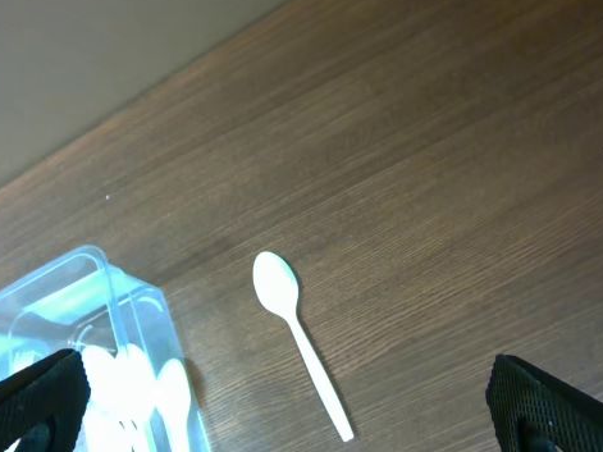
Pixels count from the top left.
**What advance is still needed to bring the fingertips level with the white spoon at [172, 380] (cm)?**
~19.5cm.

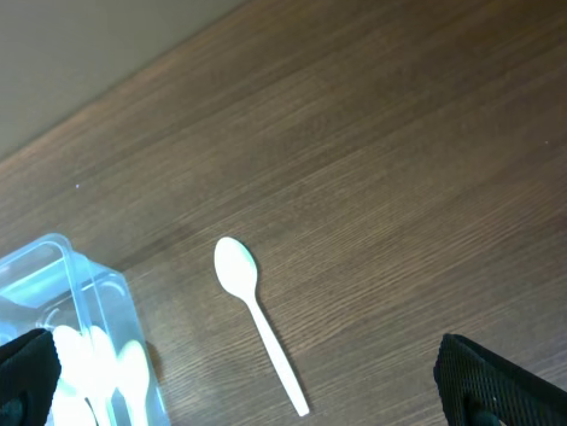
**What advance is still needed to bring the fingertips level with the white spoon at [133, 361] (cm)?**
~19.5cm.

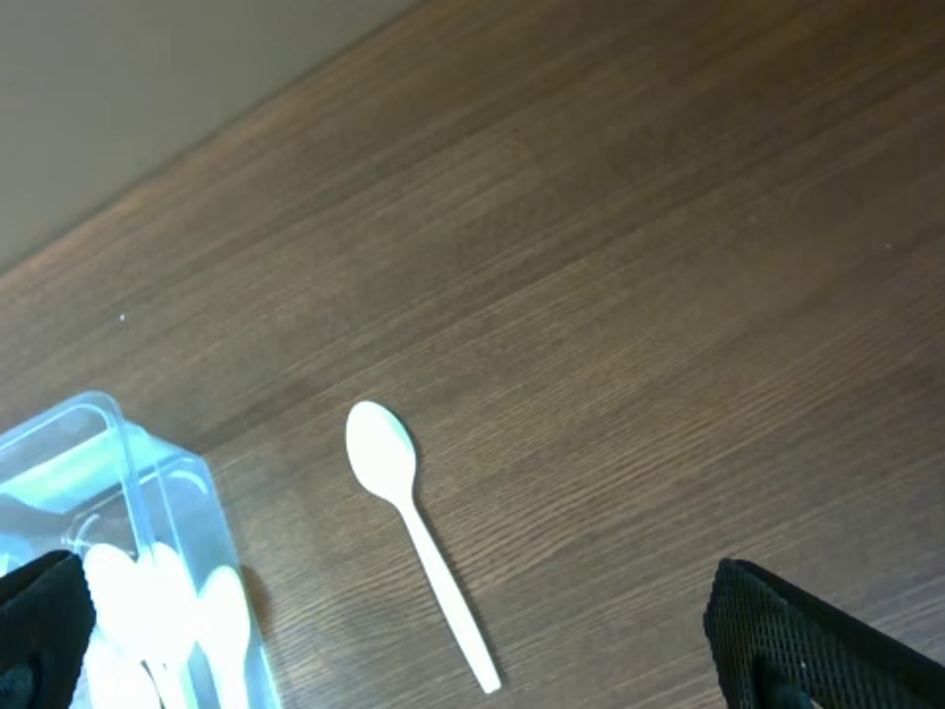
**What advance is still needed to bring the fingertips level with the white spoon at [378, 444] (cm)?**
~24.4cm.

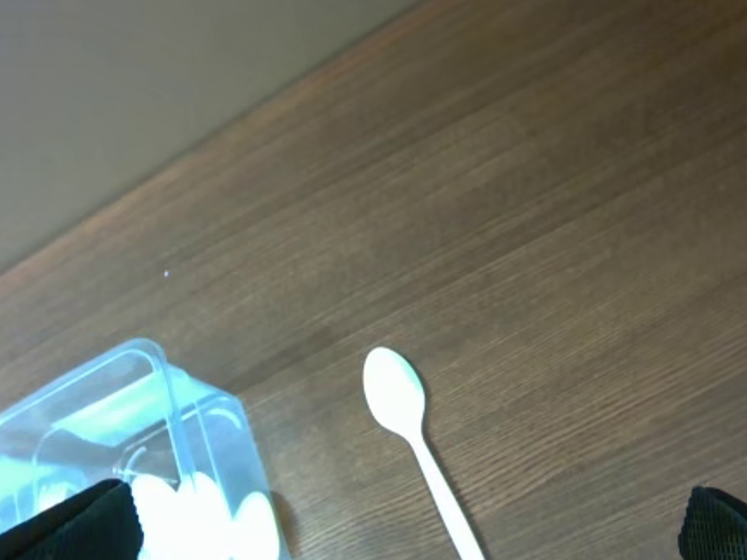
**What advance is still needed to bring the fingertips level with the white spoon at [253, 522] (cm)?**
~19.5cm.

